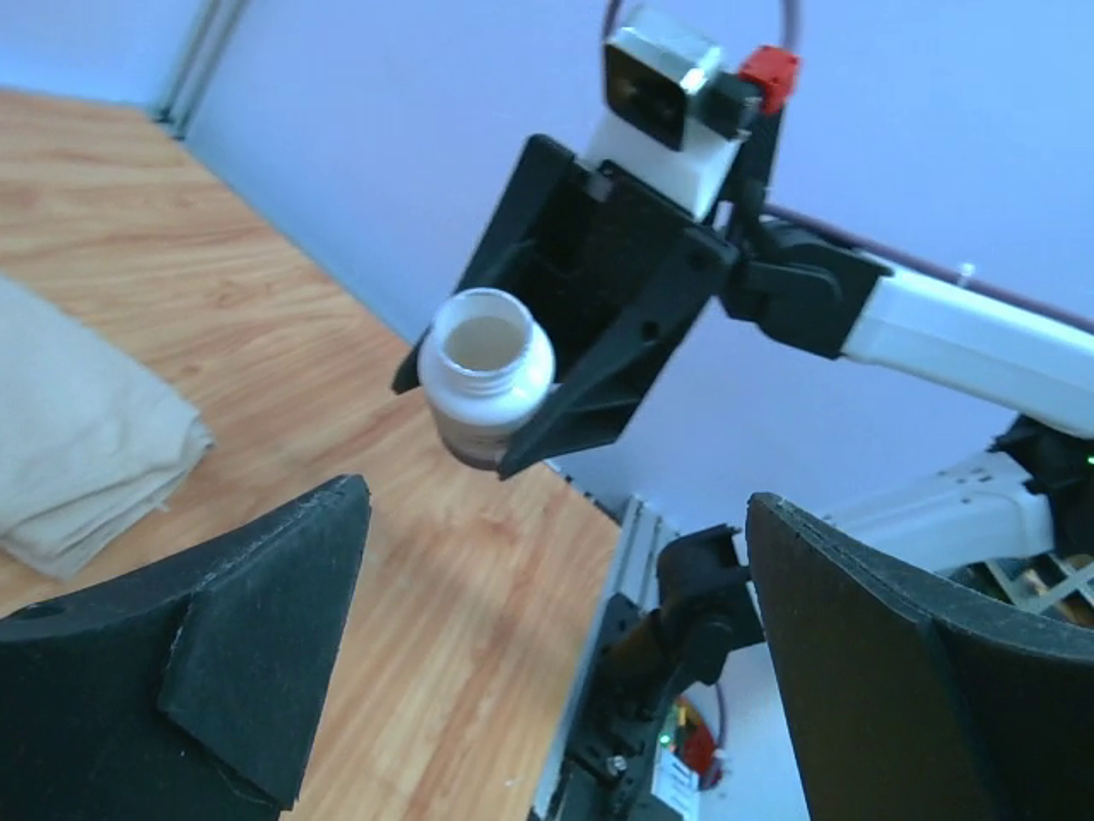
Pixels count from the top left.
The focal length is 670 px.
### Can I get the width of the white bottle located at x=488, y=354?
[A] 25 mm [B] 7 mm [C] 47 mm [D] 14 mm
[C]

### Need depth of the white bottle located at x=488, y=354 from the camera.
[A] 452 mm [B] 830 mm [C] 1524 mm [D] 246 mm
[D]

